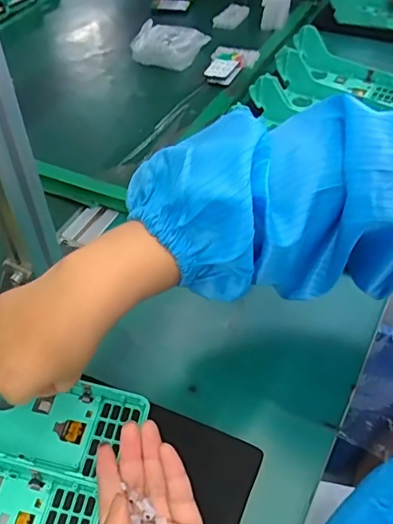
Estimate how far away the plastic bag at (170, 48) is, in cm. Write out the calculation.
Opposite edges: (132, 40), (197, 54)
Real span ≈ 10.3 cm
Apparent span = √((197 - 132)² + (54 - 40)²) = 66 px
Focal length ≈ 480 px
Distance from the camera = focal length × real span / apparent span = 480 × 10.3 / 66 = 74.9 cm
